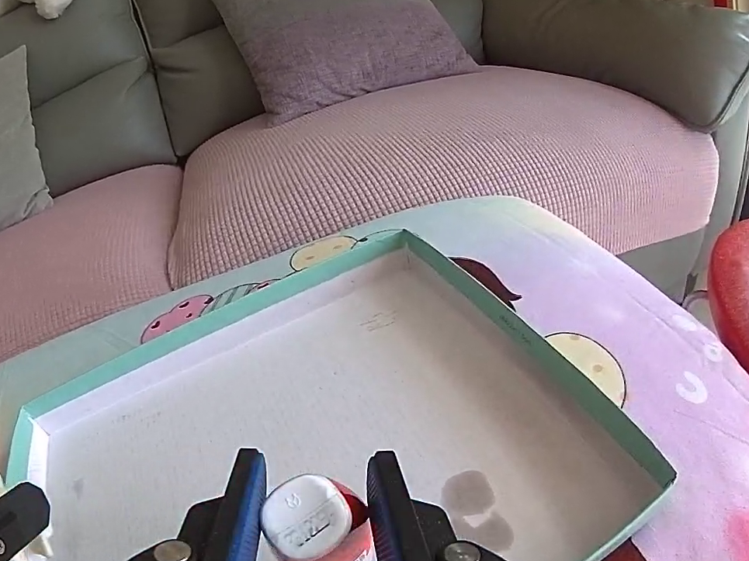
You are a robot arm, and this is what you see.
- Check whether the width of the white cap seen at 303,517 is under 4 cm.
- yes
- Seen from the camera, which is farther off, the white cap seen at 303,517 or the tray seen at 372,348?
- the tray
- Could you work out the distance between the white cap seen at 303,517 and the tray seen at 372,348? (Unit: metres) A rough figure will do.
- about 0.18 m
